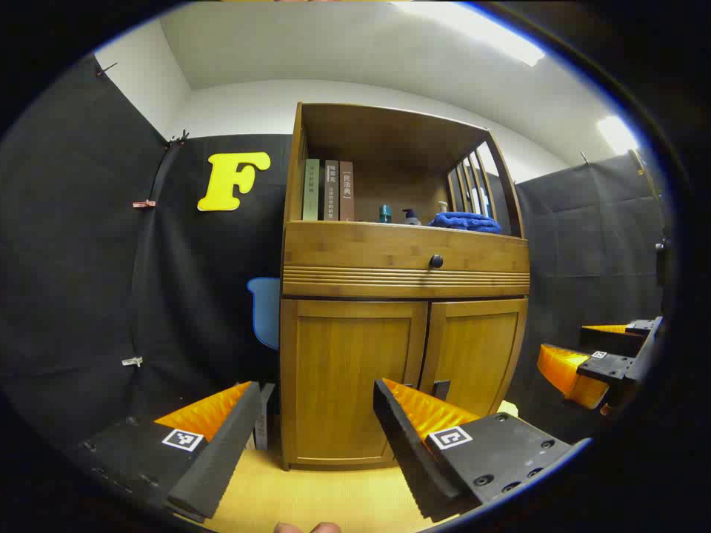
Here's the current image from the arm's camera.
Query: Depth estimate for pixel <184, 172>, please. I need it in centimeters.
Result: I'd estimate 74.6 cm.
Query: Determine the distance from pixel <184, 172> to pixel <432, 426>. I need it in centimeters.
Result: It's about 114.8 cm.
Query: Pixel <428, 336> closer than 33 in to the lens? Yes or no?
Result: yes
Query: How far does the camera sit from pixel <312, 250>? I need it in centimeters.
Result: Roughly 42.1 cm.
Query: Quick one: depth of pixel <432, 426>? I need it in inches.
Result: Close to 3.3 in.
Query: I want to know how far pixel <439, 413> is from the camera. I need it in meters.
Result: 0.095 m or so.
